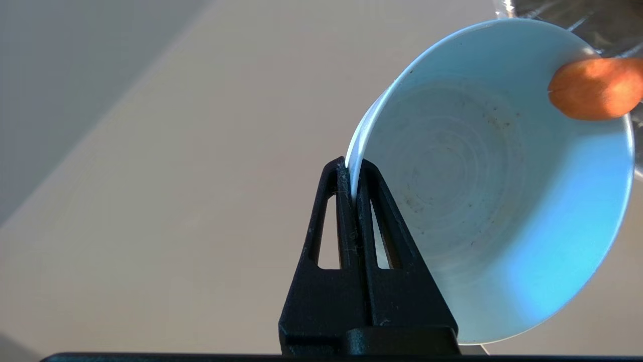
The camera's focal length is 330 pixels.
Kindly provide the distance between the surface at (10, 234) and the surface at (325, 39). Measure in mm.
258
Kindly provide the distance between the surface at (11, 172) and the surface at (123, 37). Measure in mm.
117
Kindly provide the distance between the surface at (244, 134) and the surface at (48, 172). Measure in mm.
132
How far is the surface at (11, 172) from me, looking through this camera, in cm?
21.3
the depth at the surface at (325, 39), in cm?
22.8
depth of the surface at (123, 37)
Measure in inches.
8.0
